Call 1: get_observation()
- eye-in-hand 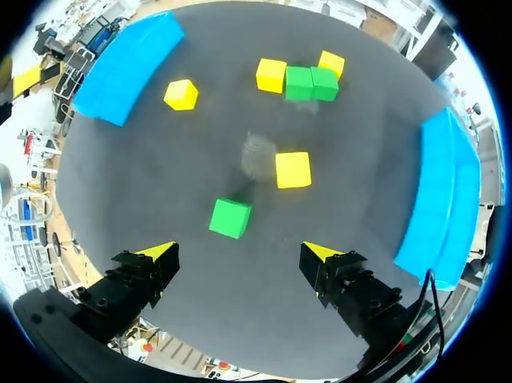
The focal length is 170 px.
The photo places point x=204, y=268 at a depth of 0.178 m.
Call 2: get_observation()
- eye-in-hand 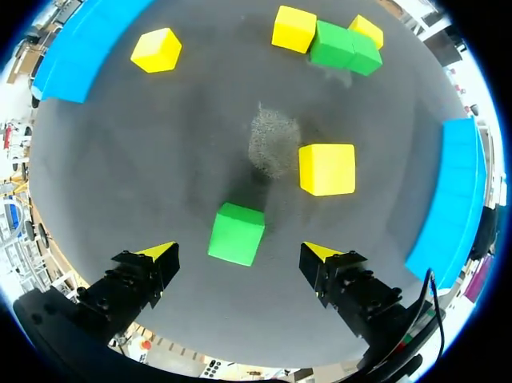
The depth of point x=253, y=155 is 0.115 m.
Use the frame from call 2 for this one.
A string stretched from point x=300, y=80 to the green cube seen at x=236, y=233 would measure 0.116 m.
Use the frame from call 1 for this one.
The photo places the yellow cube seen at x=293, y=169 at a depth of 0.139 m.
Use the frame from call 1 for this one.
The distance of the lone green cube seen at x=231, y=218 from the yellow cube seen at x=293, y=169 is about 0.069 m.
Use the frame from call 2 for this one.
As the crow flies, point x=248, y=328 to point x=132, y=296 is 0.159 m.
